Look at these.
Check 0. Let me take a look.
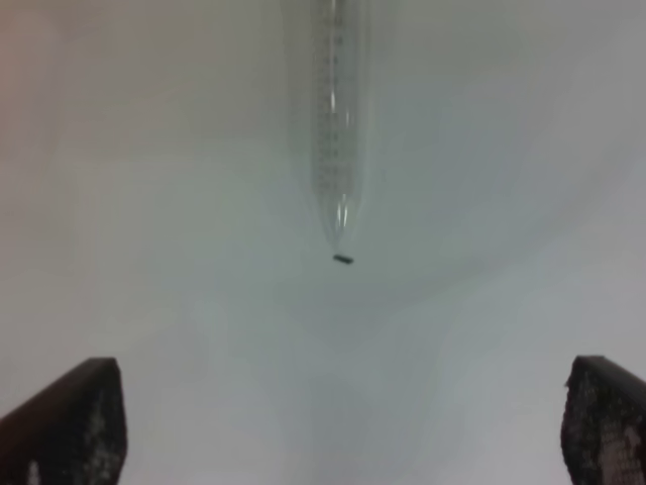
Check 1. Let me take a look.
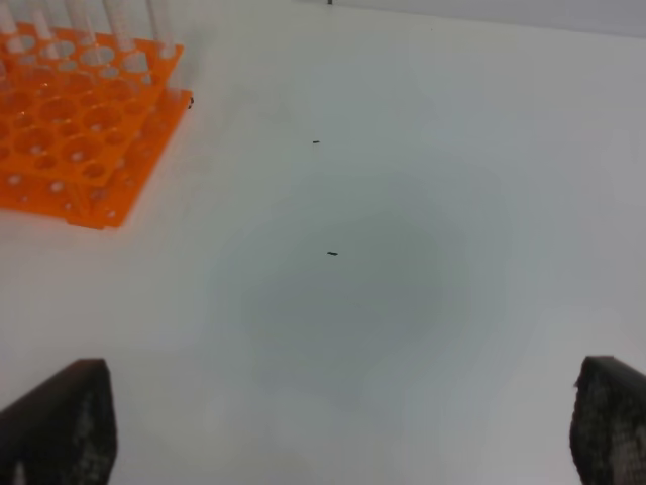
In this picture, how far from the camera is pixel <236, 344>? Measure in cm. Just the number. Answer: 42.2
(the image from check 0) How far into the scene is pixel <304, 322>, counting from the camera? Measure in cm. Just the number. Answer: 24.5
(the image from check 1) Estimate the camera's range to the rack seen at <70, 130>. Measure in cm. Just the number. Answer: 47.7
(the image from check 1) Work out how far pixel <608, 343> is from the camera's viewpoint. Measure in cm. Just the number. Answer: 42.8
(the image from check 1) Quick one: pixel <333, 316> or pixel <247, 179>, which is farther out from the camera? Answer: pixel <247, 179>
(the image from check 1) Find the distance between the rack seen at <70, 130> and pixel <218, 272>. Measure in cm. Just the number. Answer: 15.9
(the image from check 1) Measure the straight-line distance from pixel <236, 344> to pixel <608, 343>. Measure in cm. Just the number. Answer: 25.6
